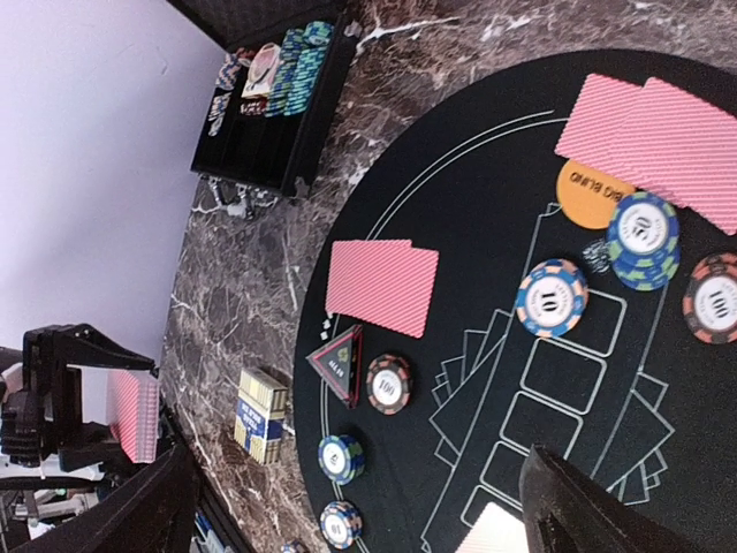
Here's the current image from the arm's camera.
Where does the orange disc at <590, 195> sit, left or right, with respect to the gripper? Right.
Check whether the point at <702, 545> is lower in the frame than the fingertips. Yes.
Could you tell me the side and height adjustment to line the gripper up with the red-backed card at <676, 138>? Right: 17.8 centimetres / up: 8.8 centimetres.
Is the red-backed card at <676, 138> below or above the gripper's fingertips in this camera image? Above.
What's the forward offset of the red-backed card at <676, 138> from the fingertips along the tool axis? 11.8 centimetres.
